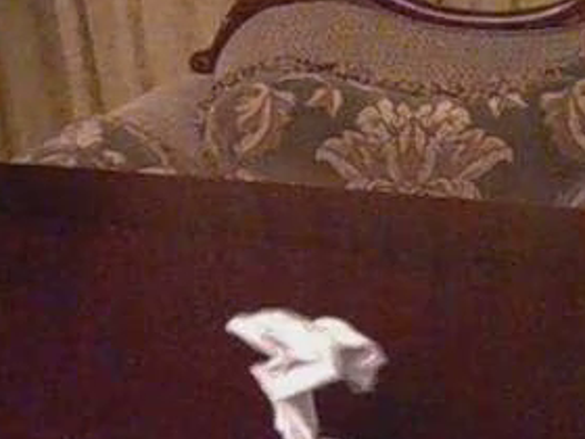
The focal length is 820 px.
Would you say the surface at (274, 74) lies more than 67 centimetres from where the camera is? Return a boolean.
true
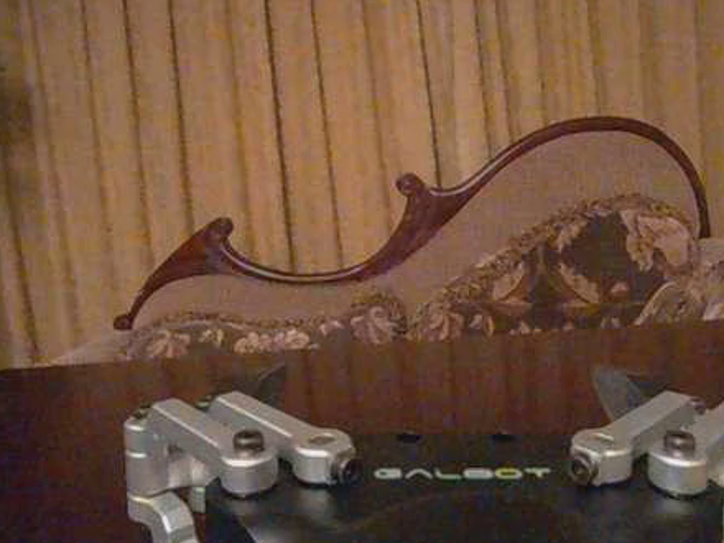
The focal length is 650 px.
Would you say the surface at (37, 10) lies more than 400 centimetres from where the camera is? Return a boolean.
false
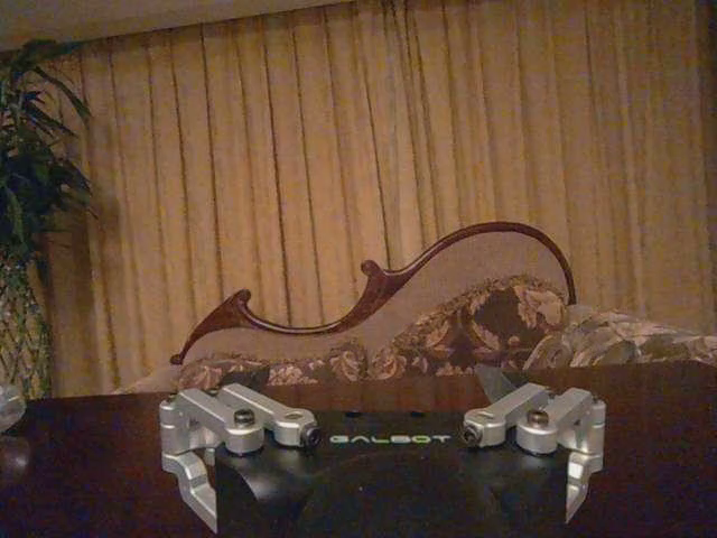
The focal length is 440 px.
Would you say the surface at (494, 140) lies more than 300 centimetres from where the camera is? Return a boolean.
false
